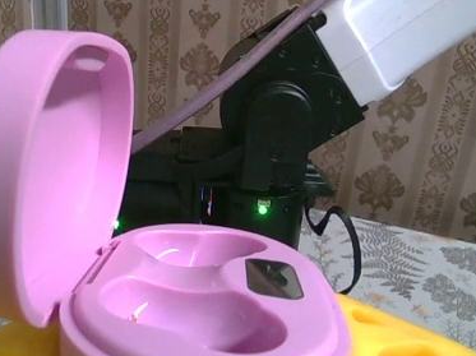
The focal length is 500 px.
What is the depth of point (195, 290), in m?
0.071
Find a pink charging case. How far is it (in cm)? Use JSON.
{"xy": [204, 333], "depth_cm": 6.8}
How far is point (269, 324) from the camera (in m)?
0.065
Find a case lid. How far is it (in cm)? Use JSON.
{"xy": [17, 189], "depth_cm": 5.1}
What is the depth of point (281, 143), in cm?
24.9
